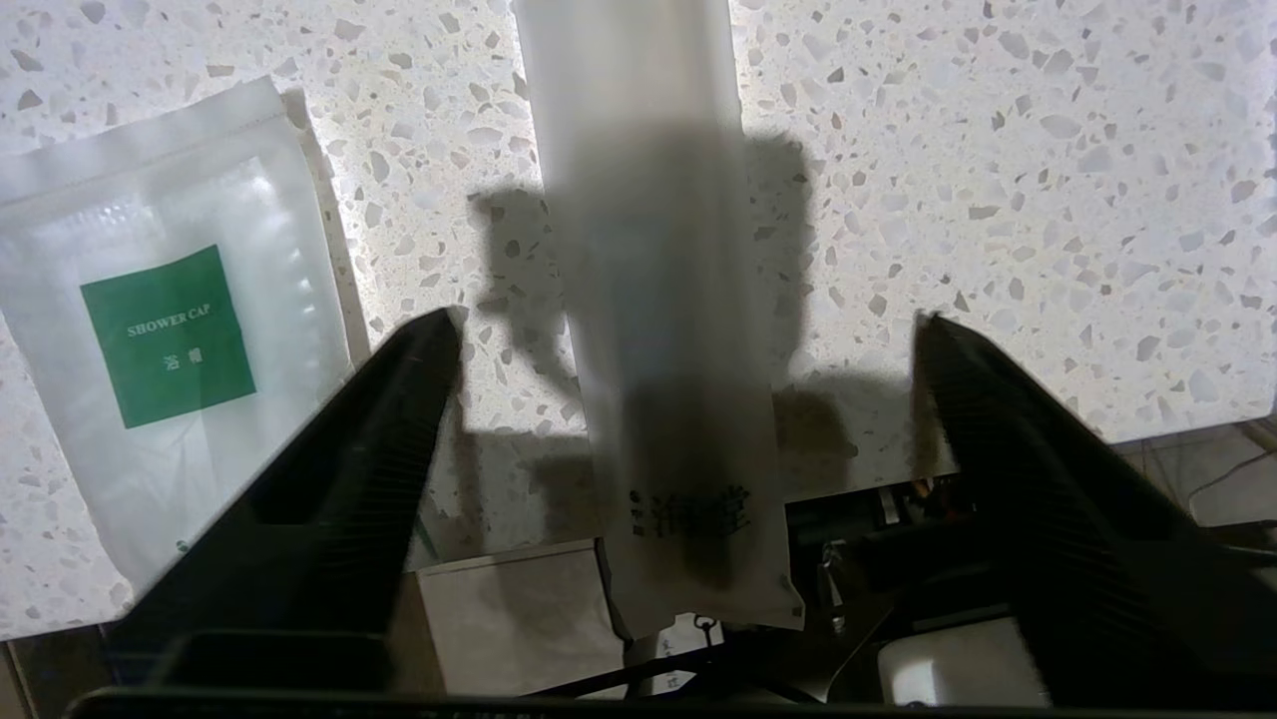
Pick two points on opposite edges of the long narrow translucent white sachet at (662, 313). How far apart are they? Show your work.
Actual size ≈ 3.7 cm
Endpoints: (569, 328), (761, 298)
Size in the image = √((761 − 569)² + (328 − 298)²) = 194 px
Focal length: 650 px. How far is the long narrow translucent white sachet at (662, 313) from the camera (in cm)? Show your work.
Depth = focal length × actual size / size in the image = 650 × 3.7 / 194 = 12.4 cm
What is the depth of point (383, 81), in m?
0.12
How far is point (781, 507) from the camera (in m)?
0.13
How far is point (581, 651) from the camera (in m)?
1.06
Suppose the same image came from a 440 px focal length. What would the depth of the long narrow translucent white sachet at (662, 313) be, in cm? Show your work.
Depth = focal length × actual size / size in the image = 440 × 3.7 / 194 = 8.4 cm
